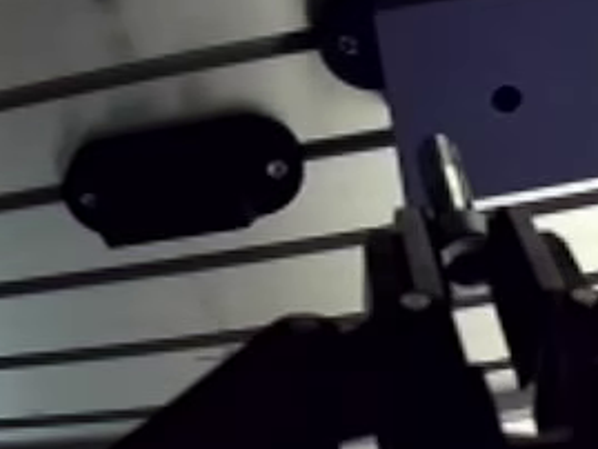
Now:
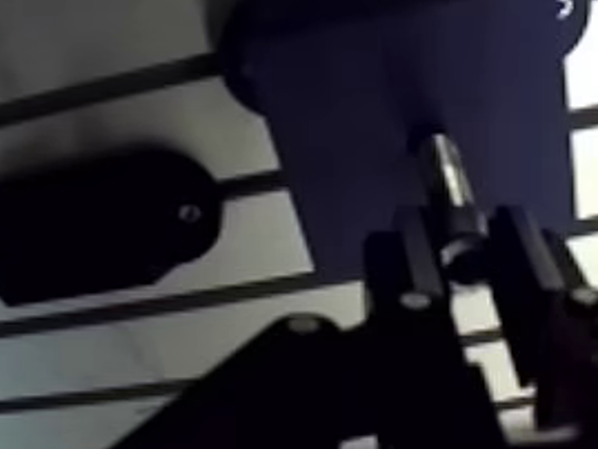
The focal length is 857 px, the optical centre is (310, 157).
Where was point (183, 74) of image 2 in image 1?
[280, 48]
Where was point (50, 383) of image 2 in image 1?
[118, 332]
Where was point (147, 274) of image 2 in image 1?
[234, 222]
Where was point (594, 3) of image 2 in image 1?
out of view
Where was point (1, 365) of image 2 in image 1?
[73, 315]
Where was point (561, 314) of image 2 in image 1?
on the gripper
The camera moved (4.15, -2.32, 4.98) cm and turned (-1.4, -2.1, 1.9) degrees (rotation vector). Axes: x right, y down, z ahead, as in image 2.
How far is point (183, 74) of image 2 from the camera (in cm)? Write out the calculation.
In image 1: (280, 48)
Lens distortion: small
With the camera's turn undone = (280, 48) rotated by (1.4, 2.1, -1.9) degrees = (307, 27)
Shift in x = 307 - 183 = 124 px
Pixels from centre = 307 - 310 = -3 px
Depth = (focal length × move right - pixels from centre × move ahead) / shift = (857 × 4.15 - (-3) × 4.98) / 124 = (3556.55 - (-14.94)) / 124 = 3571.49 / 124 = 28.8 cm
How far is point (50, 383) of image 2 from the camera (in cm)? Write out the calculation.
In image 1: (118, 332)
Lens distortion: too large to triangulate
Estimated depth ≈ 37.1 cm
